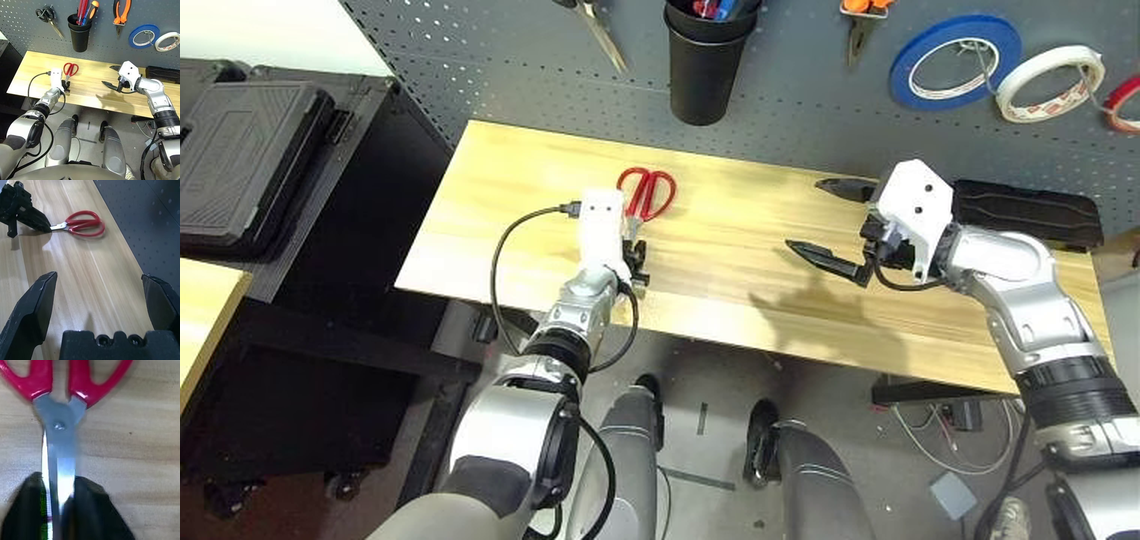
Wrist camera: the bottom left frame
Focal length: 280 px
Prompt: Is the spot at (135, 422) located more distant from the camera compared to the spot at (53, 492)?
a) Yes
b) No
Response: a) Yes

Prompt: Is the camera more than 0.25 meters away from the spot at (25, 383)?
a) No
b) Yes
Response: a) No

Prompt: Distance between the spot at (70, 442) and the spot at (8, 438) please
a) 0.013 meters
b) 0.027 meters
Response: b) 0.027 meters

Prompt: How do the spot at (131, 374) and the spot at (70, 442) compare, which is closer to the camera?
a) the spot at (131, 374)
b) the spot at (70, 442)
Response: b) the spot at (70, 442)

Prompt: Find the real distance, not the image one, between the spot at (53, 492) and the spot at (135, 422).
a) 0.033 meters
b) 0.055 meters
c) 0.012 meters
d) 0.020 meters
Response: b) 0.055 meters

